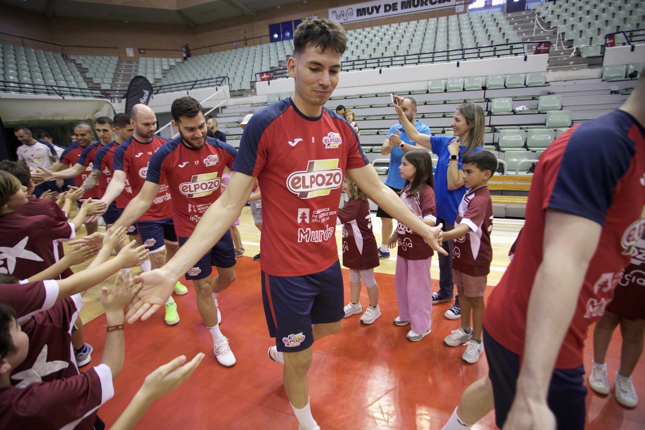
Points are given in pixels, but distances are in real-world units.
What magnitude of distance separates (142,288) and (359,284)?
7.03ft

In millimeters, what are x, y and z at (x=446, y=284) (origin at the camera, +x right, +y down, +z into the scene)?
(1292, 721, 3320)

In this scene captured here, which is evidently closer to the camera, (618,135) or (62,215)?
(618,135)

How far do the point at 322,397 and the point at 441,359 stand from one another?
0.99m

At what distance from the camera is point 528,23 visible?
13609 millimetres

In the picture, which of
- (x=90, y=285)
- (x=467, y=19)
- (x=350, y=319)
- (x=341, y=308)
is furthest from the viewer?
(x=467, y=19)

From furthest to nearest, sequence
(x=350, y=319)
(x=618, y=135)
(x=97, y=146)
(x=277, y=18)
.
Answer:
1. (x=277, y=18)
2. (x=97, y=146)
3. (x=350, y=319)
4. (x=618, y=135)

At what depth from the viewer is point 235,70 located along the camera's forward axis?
16547 millimetres

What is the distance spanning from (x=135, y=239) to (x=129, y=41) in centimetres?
1999

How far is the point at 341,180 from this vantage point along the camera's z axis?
1.69 m

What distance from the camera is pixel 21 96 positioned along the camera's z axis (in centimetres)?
1011

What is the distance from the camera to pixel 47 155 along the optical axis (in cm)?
623

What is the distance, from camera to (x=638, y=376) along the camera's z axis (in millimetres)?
2203

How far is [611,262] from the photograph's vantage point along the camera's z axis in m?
0.87

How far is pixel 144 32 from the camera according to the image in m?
18.8

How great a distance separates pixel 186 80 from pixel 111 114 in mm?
5446

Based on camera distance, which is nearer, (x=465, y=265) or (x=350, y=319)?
(x=465, y=265)

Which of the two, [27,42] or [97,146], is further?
[27,42]

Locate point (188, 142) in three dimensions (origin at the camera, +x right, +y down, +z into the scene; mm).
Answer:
(-1071, -576, 2535)

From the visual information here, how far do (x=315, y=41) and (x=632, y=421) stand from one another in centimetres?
276

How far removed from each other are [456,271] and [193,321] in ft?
8.55

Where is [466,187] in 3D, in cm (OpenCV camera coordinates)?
(132, -25, 292)

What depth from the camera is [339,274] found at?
1816 millimetres
